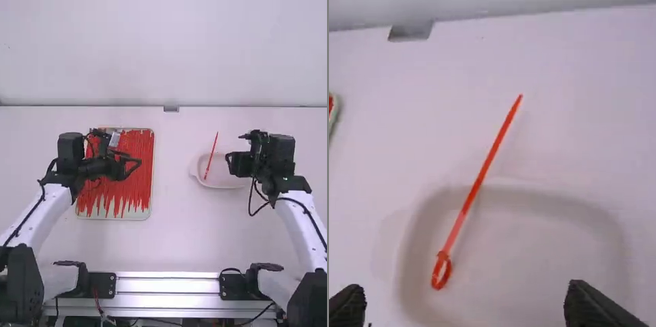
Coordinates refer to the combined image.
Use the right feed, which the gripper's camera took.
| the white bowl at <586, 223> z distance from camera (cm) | 26 |
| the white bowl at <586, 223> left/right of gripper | right |
